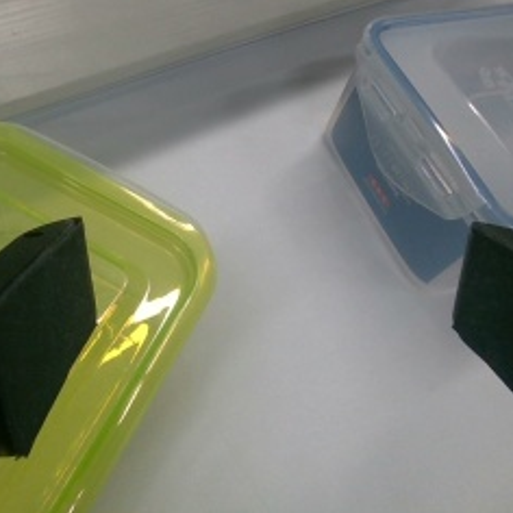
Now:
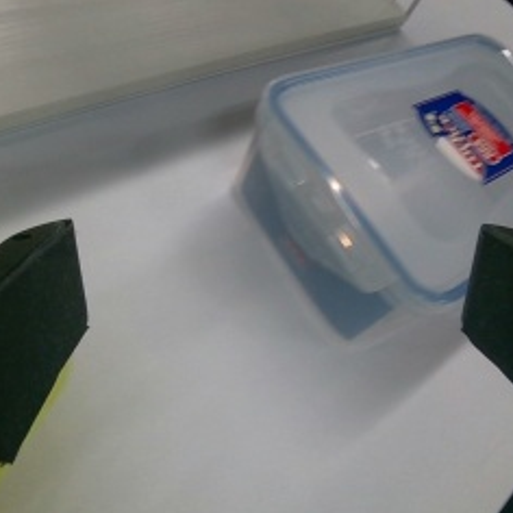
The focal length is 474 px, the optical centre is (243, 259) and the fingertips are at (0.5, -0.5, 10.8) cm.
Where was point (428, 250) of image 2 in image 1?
out of view
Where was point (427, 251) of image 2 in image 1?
out of view
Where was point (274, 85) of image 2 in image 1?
[376, 24]
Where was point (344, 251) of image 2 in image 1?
[431, 180]
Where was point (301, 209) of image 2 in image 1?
[391, 141]
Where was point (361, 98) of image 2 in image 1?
[464, 43]
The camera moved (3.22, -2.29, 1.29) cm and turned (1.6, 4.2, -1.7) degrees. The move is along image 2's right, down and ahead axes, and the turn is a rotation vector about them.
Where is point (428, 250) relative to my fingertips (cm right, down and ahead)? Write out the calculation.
Same point in image 1: out of view, so can't triangulate
Depth ≈ 18.7 cm
Right of the camera = (x - centre x) × depth / focal length = (428 - 243) × 18.7 / 474 = 7.3 cm
Down from the camera = (y - centre y) × depth / focal length = (250 - 259) × 18.7 / 474 = -0.4 cm
Offset = (right, down, depth) - fingertips = (7.3, -0.4, 18.7) - (0.5, -0.5, 10.8) = (6.8, 0.1, 7.9) cm
Between the fingers? no
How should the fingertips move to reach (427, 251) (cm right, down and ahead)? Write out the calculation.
Same point in image 1: out of view, so can't triangulate
Depth ≈ 18.7 cm
Right of the camera = (x - centre x) × depth / focal length = (427 - 243) × 18.7 / 474 = 7.3 cm
Down from the camera = (y - centre y) × depth / focal length = (251 - 259) × 18.7 / 474 = -0.3 cm
Offset = (right, down, depth) - fingertips = (7.3, -0.3, 18.7) - (0.5, -0.5, 10.8) = (6.8, 0.2, 7.9) cm
Between the fingers? no
